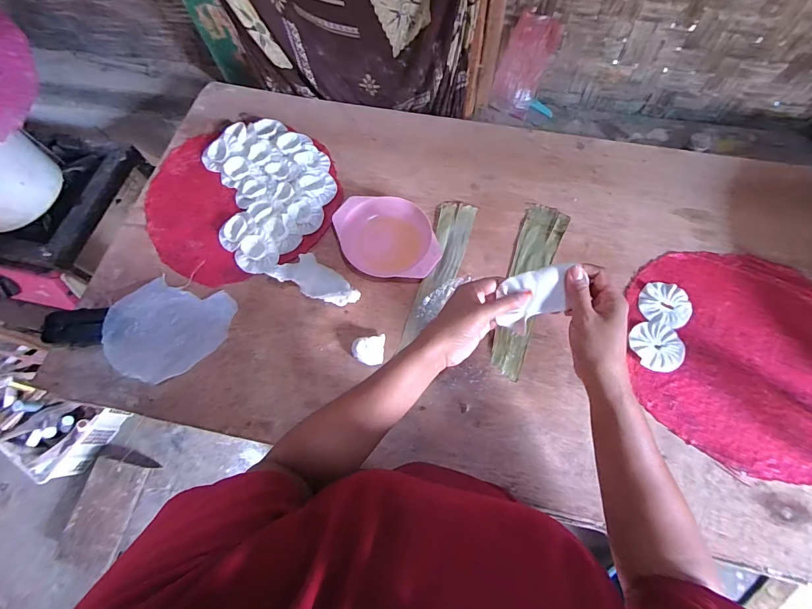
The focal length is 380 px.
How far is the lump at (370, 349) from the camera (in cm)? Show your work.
Edges: (350, 350), (384, 350)
Real size ≈ 5.0 cm
Apparent size = 384 - 350 = 34 px
Distance from the camera = focal length * real size / apparent size = 380 * 5.0 / 34 = 55.9 cm
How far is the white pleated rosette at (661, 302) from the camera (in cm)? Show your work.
Edges: (636, 305), (692, 305)
Real size ≈ 8.6 cm
Apparent size = 692 - 636 = 56 px
Distance from the camera = focal length * real size / apparent size = 380 * 8.6 / 56 = 58.4 cm
